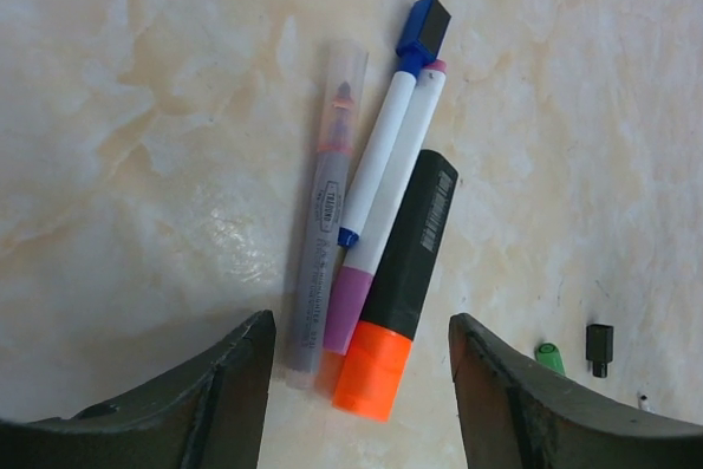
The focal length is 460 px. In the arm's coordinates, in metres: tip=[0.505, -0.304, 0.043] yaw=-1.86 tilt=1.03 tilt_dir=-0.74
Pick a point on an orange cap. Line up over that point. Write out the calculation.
Orange cap: at (379, 351)
Spot straight below the gripper: (337, 321)
Error right in the picture ≈ 0.014 m
Error up in the picture ≈ -0.012 m
Picture right, in the arm's axes = (cos(yaw), sin(yaw)) = (cos(-1.86), sin(-1.86)) = (-0.285, -0.958)
Picture up, in the arm's axes = (-sin(yaw), cos(yaw)) = (0.958, -0.285)
Move = error right × picture right + error up × picture up = 0.014 × (-0.285, -0.958) + (-0.012) × (0.958, -0.285) = (-0.015, -0.010) m
New position = tip + move = (0.505, -0.304) + (-0.015, -0.010) = (0.490, -0.314) m
Length of the move = √((-0.015)² + (-0.010)²) = 0.018 m
Lined up before the move (within 0.02 m)? 0.018 < 0.02, so yes
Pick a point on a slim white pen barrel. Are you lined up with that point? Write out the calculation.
Slim white pen barrel: at (360, 195)
Spot straight below the gripper: (337, 321)
Error right in the picture ≈ 0.008 m
Error up in the picture ≈ 0.045 m
Picture right, in the arm's axes = (cos(yaw), sin(yaw)) = (cos(-1.86), sin(-1.86)) = (-0.285, -0.958)
Picture up, in the arm's axes = (-sin(yaw), cos(yaw)) = (0.958, -0.285)
Move = error right × picture right + error up × picture up = 0.008 × (-0.285, -0.958) + 0.045 × (0.958, -0.285) = (0.041, -0.020) m
New position = tip + move = (0.505, -0.304) + (0.041, -0.020) = (0.546, -0.324) m
Length of the move = √(0.041² + (-0.020)²) = 0.046 m
Lined up (within 0.02 m)? 0.046 ≥ 0.02, so no
